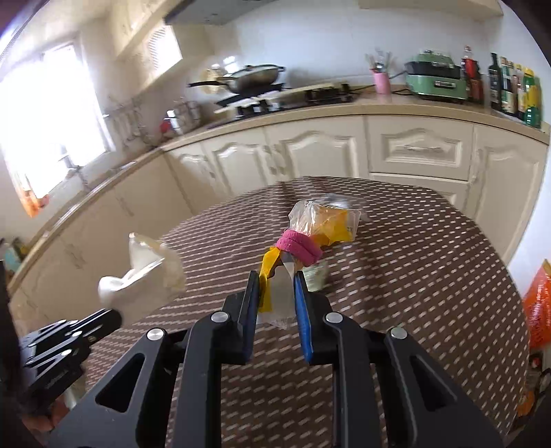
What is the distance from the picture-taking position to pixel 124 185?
3.360ft

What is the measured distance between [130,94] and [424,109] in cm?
210.9

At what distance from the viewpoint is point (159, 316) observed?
0.226 meters

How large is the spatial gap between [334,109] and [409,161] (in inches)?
12.73

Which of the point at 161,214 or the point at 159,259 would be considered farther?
the point at 161,214

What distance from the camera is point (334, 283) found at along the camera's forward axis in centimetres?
20.6

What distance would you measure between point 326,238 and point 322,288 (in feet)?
0.307

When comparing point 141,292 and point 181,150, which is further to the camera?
point 181,150

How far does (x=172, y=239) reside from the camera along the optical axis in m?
0.370

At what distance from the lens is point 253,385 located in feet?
0.463

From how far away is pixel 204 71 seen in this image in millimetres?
1286

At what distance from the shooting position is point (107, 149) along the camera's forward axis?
134.8 cm

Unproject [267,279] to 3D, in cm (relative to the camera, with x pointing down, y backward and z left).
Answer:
(3.0, -11.6, 0.4)

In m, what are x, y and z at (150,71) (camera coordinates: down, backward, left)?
(-1.214, -1.145, 0.988)

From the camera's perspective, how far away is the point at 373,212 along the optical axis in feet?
0.904

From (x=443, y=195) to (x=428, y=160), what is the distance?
156 millimetres

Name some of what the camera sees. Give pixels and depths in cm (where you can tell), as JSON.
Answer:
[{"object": "round table", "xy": [430, 261], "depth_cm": 18.4}, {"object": "pink band", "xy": [310, 241]}, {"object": "orange bag", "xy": [539, 306]}]

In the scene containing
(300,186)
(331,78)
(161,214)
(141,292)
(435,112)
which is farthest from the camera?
(161,214)
